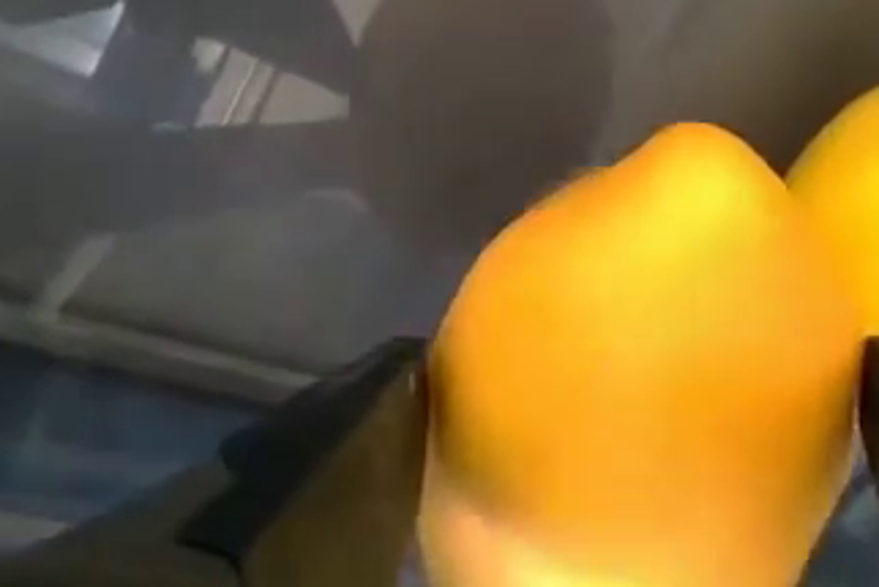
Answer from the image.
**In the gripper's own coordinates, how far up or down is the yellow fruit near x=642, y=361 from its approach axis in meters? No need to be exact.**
0.01 m up

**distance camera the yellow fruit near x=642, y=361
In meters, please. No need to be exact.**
0.09 m

